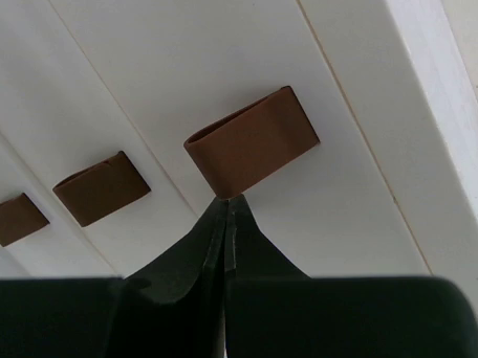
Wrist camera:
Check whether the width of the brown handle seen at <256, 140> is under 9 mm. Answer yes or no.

no

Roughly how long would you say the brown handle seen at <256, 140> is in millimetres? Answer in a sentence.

It comes to about 34 mm.

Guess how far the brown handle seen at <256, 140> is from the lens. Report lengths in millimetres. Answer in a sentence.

It's about 118 mm away.

